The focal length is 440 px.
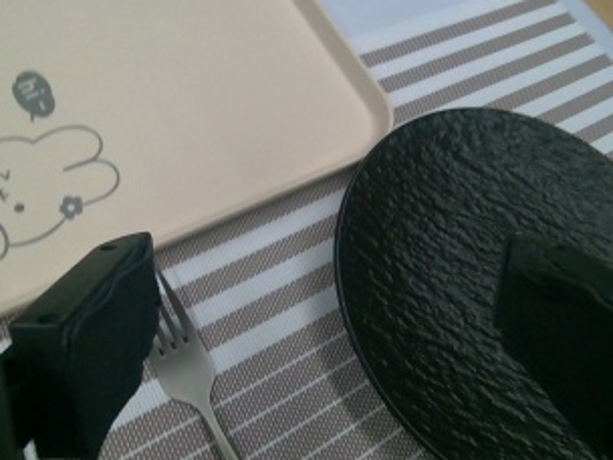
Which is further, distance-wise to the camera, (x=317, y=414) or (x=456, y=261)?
(x=456, y=261)

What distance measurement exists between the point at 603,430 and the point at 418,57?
0.283 m

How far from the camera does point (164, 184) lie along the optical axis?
22.8 cm

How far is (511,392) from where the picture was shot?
8.45 inches

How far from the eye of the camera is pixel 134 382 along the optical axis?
0.083 metres

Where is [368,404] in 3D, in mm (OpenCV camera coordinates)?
(29, 83, 210)

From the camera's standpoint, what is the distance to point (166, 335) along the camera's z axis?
198 millimetres

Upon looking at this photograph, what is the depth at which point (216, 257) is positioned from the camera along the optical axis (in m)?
0.221

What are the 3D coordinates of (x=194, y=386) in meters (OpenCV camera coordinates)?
(-0.050, 0.070, 0.194)

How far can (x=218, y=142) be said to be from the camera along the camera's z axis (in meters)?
0.245

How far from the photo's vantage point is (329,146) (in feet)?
0.852

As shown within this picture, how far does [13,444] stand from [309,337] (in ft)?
0.574

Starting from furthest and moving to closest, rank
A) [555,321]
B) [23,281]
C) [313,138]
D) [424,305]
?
1. [313,138]
2. [424,305]
3. [23,281]
4. [555,321]

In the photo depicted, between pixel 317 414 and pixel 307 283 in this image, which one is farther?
pixel 307 283

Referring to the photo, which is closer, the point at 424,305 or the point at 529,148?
the point at 424,305

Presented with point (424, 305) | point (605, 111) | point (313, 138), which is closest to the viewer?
point (424, 305)

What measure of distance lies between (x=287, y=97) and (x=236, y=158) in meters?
0.054

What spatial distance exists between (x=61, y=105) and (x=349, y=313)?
18.9 cm

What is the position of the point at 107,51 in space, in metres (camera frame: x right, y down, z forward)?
(-0.117, -0.105, 0.252)

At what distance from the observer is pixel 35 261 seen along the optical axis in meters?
0.198

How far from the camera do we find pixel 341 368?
21.4 cm

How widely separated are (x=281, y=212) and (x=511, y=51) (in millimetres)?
226

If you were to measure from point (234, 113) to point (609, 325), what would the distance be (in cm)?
22.2
